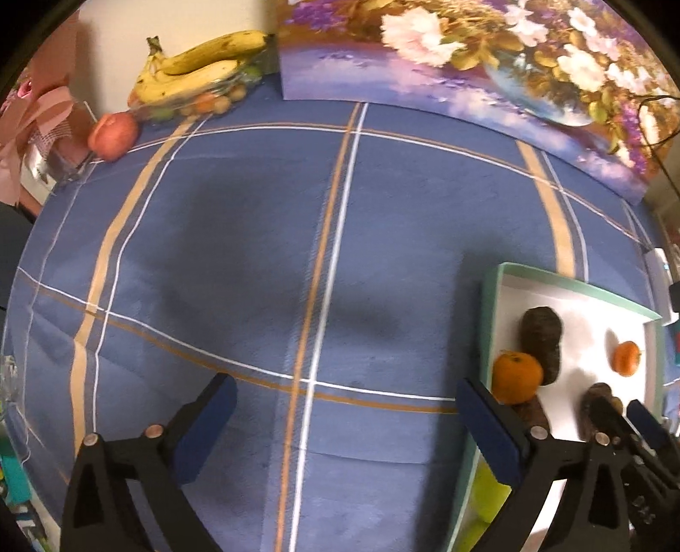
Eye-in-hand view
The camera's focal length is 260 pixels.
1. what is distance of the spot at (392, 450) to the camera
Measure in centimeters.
It's 13.4 centimeters away.
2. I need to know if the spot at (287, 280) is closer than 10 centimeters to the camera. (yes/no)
no
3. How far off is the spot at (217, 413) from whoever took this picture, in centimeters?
About 8.0 centimeters.
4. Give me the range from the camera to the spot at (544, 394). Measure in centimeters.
I'd say 13.8 centimeters.
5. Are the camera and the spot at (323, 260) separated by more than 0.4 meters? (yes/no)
no
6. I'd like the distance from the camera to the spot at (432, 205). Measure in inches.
Roughly 7.7 inches.
